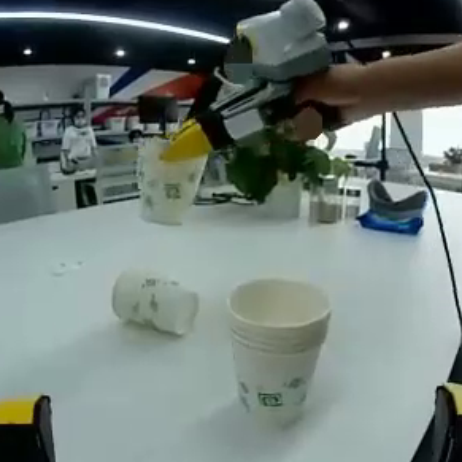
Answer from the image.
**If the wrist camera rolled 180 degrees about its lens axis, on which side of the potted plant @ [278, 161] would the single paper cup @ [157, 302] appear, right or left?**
right

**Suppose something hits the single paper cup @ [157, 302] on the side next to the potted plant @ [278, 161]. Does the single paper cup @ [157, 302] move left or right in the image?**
left

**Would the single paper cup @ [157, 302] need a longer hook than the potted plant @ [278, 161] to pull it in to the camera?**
no

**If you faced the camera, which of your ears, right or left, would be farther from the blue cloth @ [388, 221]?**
right

